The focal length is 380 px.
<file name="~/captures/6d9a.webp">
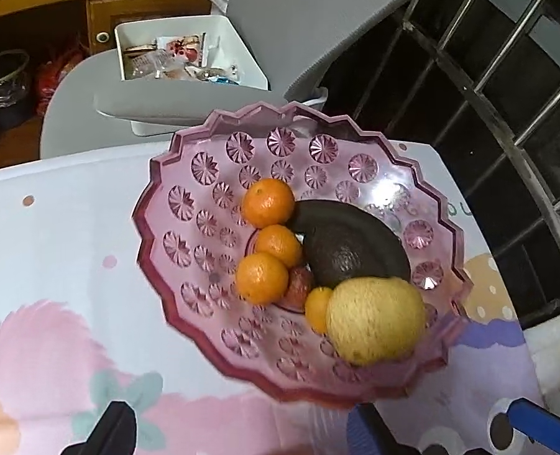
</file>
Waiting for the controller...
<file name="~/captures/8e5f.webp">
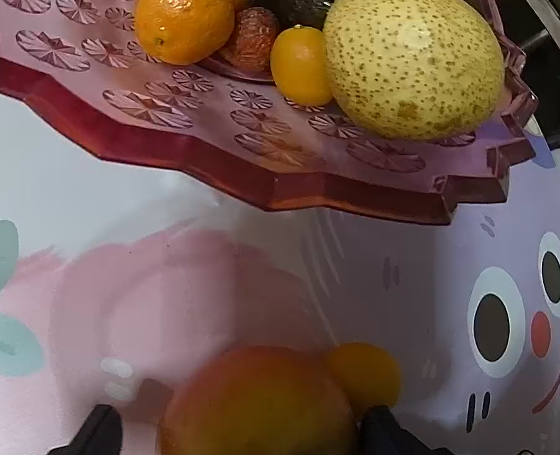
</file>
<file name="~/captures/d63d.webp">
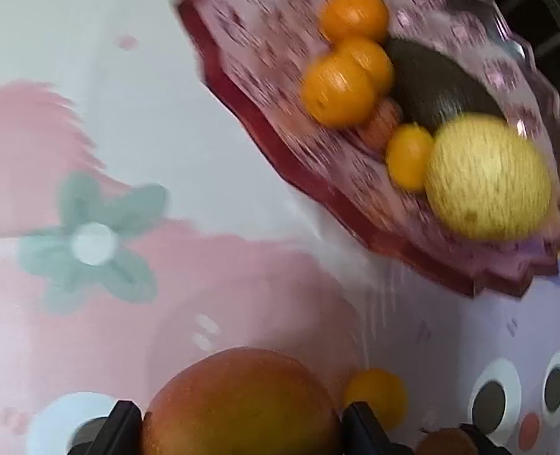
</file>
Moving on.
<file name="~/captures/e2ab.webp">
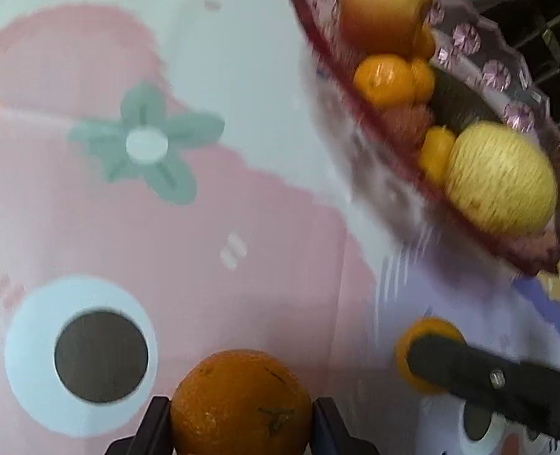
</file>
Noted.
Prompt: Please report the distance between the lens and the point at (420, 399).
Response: Roughly 201 mm

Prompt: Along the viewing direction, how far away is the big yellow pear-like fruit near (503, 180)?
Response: Roughly 168 mm

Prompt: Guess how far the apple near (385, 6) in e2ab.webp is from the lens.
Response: Roughly 190 mm

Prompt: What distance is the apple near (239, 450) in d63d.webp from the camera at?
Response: Roughly 76 mm

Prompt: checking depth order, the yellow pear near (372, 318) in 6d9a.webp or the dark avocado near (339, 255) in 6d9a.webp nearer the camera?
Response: The yellow pear

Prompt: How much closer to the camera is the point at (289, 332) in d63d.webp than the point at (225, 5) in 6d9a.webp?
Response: 604 mm

